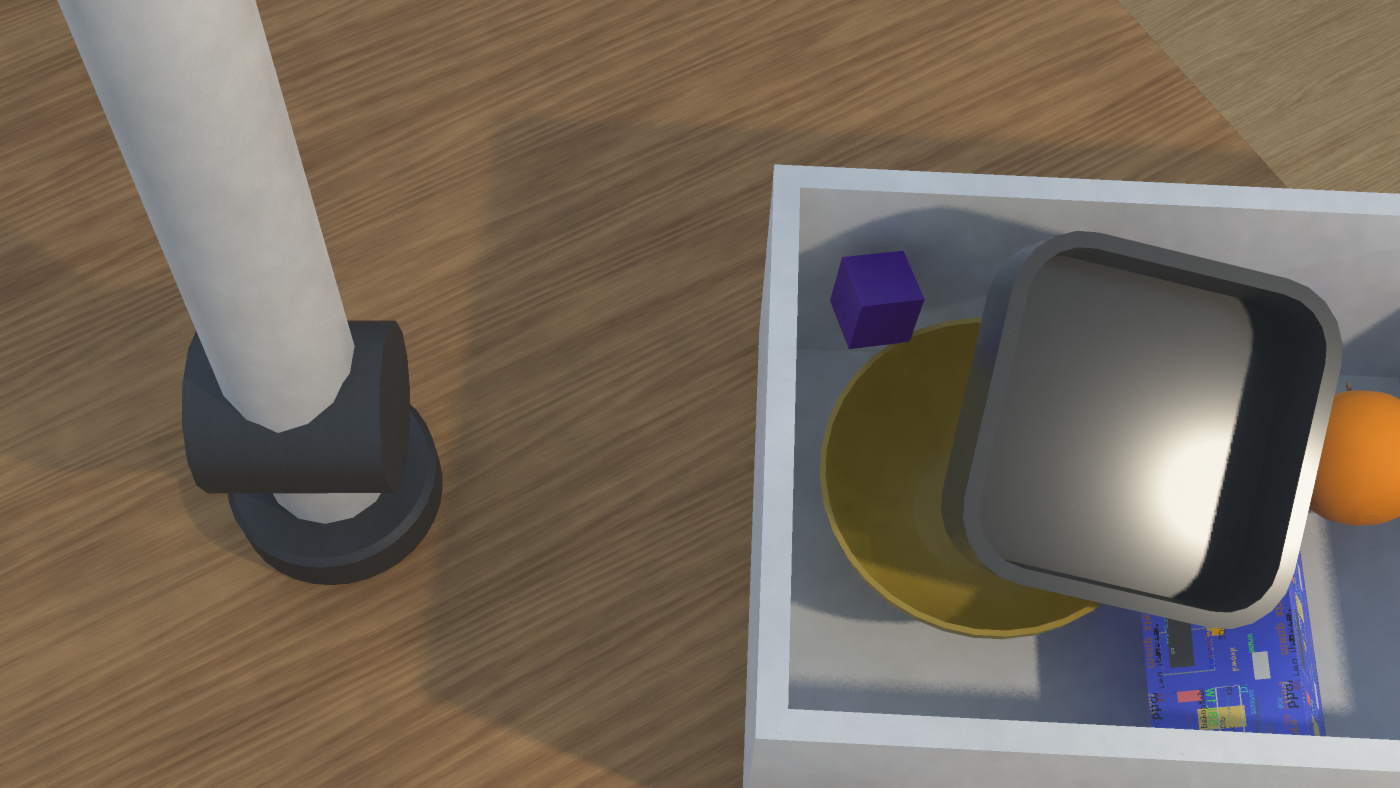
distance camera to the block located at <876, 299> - 807 millimetres
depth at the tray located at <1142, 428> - 772 millimetres
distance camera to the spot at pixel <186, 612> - 865 millimetres
